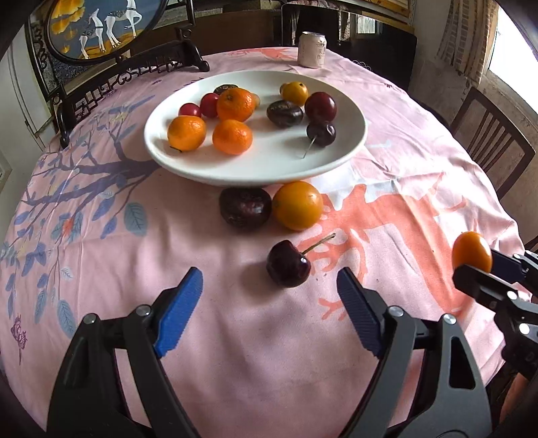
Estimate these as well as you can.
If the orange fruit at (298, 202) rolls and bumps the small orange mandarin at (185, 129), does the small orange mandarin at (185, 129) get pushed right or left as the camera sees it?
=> Left.
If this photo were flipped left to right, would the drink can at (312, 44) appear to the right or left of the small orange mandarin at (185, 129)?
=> Left.
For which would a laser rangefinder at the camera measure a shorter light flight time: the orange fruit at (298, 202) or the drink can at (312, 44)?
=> The orange fruit.
